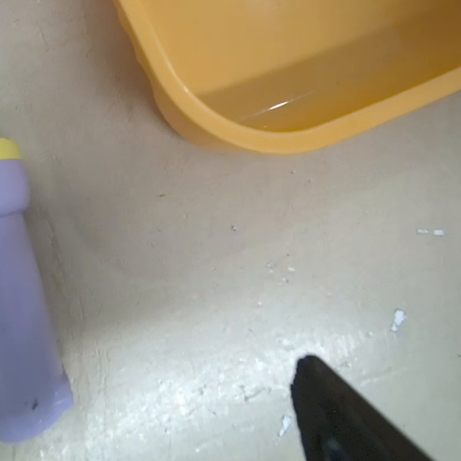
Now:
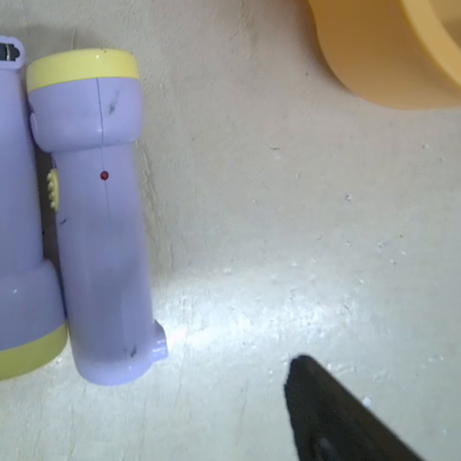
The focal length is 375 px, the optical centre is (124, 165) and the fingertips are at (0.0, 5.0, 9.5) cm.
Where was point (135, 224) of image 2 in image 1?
[28, 283]
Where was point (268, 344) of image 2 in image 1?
[182, 379]
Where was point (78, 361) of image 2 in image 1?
out of view
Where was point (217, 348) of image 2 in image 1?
[135, 390]
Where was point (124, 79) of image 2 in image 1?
[0, 162]
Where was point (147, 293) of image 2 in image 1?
[47, 346]
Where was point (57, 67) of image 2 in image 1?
out of view
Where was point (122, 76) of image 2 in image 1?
out of view
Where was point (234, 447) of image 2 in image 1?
out of view
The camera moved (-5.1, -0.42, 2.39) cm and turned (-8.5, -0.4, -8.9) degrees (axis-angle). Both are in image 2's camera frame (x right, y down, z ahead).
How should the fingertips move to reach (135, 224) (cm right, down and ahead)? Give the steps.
Match in image 1: (28, 283)
Lens distortion: small
Corrected for the turn = (28, 283) rotated by (8.5, 0.4, 8.9) degrees = (21, 209)
Shift in x = 21 - 135 = -114 px
Pixels from centre = 21 - 124 = -103 px
Depth = (focal length * move right - pixels from centre * move ahead) / shift = (375 * (-5.1) - (-103) * 2.39) / (-114) = (-1912.5 - (-246.17)) / (-114) = -1666.33 / (-114) = 14.6 cm
Right of the camera = (x - centre x) * depth / focal length = (135 - 124) * 14.6 / 375 = 0.4 cm
Down from the camera = (y - centre y) * depth / focal length = (224 - 165) * 14.6 / 375 = 2.3 cm
Offset = (right, down, depth) - fingertips = (0.4, 2.3, 14.6) - (0.0, 5.0, 9.5) = (0.4, -2.7, 5.1) cm
Would the fingertips close on that exact spot? no
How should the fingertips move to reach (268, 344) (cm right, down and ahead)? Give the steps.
Match in image 1: (182, 379)
Lens distortion: small
Corrected for the turn = (182, 379) rotated by (8.5, 0.4, 8.9) degrees = (153, 317)
Shift in x = 153 - 268 = -115 px
Pixels from centre = 153 - 124 = 29 px
Depth = (focal length * move right - pixels from centre * move ahead) / shift = (375 * (-5.1) - 29 * 2.39) / (-115) = (-1912.5 - 69.31) / (-115) = -1981.81 / (-115) = 17.2 cm
Right of the camera: about 6.6 cm
Down from the camera: about 7.7 cm
Offset = (right, down, depth) - fingertips = (6.6, 7.7, 17.2) - (0.0, 5.0, 9.5) = (6.6, 2.7, 7.7) cm
Would the fingertips close on that exact spot? no
